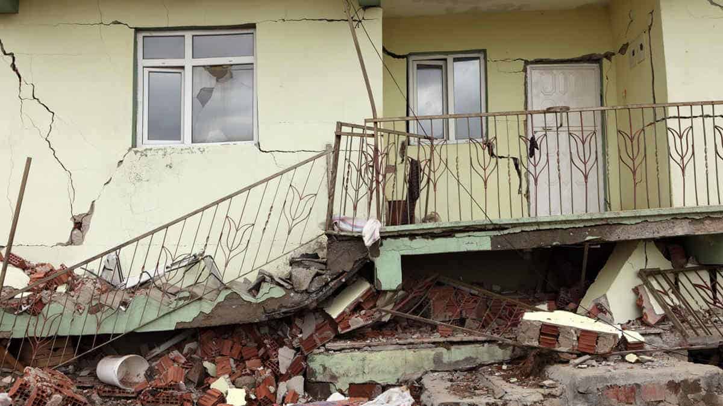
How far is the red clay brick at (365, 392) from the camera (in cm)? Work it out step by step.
Edge pixels: (347, 391), (382, 391)
Actual size ≈ 33.0 cm
Apparent size = 382 - 347 = 35 px
Focal length ≈ 620 px
Distance from the camera = focal length × actual size / apparent size = 620 × 33.0 / 35 = 584.6 cm
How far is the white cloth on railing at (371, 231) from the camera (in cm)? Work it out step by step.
Edge pixels: (372, 218), (369, 247)
Actual size ≈ 25.6 cm
Apparent size = √((372 - 369)² + (247 - 218)²) = 29 px
Distance from the camera = focal length × actual size / apparent size = 620 × 25.6 / 29 = 547.3 cm
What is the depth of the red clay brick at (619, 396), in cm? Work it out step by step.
Edge pixels: (602, 393), (635, 395)
Actual size ≈ 25.4 cm
Apparent size = √((635 - 602)² + (395 - 393)²) = 33 px
Distance from the camera = focal length × actual size / apparent size = 620 × 25.4 / 33 = 477.2 cm
